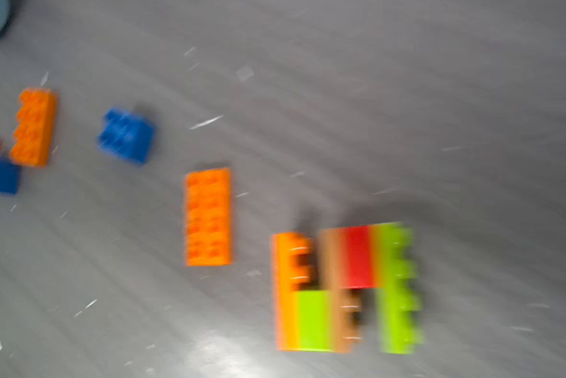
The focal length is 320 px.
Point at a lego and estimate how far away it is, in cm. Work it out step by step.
Location: (127, 137)
Edge pixels: (104, 127), (151, 144)
Size in the image = √((151 - 104)² + (144 - 127)²) = 50 px
Actual size ≈ 3.7 cm
Distance from the camera = focal length · actual size / size in the image = 320 · 3.7 / 50 = 23.7 cm
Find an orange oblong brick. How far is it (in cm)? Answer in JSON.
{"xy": [28, 153], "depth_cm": 29.4}
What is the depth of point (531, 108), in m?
0.176
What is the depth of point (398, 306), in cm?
16.4
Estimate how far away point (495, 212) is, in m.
0.179
